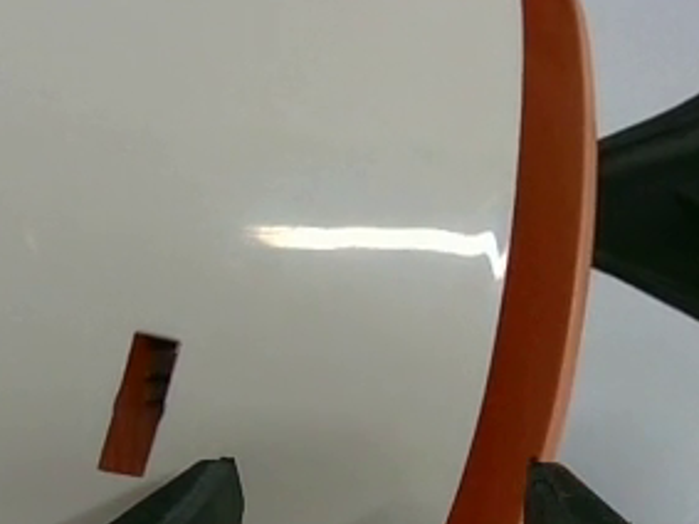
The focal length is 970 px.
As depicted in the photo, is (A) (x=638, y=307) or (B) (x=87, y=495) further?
(A) (x=638, y=307)

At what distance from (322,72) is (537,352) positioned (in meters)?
0.062

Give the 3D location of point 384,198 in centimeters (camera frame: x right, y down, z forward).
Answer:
(0.6, -1.0, 16.4)

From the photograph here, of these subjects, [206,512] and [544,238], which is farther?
[544,238]

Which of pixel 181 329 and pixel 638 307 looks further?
pixel 638 307

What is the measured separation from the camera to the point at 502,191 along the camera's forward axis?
0.173 metres

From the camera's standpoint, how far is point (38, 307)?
0.142 m

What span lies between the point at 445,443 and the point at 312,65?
6.7 cm

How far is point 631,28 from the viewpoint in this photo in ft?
1.929

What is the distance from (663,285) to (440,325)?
0.083 m

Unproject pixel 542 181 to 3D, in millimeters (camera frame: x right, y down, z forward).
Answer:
(37, -15, 184)

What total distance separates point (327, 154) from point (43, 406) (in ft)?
0.195

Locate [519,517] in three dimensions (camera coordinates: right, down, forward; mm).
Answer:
(31, 47, 173)

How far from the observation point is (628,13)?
59.1 centimetres

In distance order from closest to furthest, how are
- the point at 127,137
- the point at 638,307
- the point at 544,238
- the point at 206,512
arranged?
the point at 206,512 < the point at 127,137 < the point at 544,238 < the point at 638,307

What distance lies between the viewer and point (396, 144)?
167 mm

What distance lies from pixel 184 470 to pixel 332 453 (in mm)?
24

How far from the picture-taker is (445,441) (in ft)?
0.535

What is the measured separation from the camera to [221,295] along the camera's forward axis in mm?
151

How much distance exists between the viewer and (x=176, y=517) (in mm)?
117

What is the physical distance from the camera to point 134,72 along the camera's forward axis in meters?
0.152

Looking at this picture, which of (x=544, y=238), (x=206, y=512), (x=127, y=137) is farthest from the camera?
(x=544, y=238)

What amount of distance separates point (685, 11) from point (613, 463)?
302 millimetres
